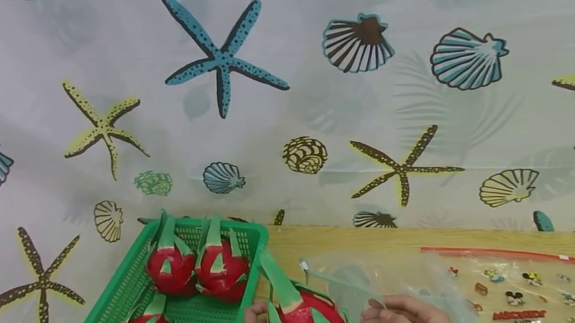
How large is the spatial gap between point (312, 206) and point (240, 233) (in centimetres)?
17.9

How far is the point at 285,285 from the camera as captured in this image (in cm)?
45.2

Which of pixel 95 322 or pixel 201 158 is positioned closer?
pixel 95 322

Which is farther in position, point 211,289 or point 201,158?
point 201,158

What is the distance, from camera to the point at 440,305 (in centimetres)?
61.3

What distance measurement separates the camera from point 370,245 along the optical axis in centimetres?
74.8

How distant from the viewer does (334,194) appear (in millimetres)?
730

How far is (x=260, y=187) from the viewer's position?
74.4 cm

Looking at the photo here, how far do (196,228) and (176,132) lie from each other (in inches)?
8.74

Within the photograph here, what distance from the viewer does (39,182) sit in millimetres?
528

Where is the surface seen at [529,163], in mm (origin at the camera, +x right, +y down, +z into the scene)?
(403, 6, 625)

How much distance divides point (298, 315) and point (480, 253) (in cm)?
43.9

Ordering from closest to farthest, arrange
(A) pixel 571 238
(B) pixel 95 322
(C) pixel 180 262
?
(B) pixel 95 322 < (C) pixel 180 262 < (A) pixel 571 238

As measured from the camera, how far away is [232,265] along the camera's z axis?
629mm

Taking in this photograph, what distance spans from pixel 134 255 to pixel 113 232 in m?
0.118

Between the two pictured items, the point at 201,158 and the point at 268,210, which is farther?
the point at 268,210

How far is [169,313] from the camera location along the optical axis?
654 mm

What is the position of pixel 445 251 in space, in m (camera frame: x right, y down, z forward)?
(0.304, 0.193, 0.703)

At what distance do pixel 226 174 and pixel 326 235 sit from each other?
10.69 inches

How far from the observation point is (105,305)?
1.912 feet

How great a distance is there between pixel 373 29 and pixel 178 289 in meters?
0.576

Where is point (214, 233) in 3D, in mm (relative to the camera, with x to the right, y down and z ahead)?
(-139, 152, 666)

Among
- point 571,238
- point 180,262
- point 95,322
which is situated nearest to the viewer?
point 95,322
